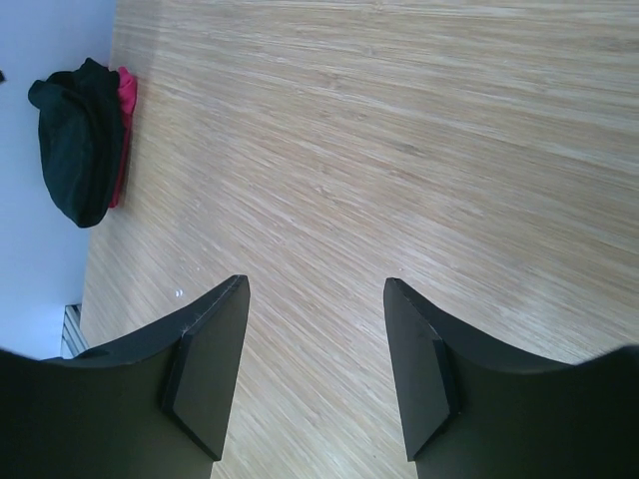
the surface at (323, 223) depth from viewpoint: 30.9 cm.
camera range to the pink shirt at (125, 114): 54.0 cm.
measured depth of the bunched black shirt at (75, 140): 52.0 cm.
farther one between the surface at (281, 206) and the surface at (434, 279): The surface at (281, 206).
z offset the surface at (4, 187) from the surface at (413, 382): 53.9 cm.
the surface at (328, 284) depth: 30.7 cm.
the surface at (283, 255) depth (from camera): 34.2 cm.
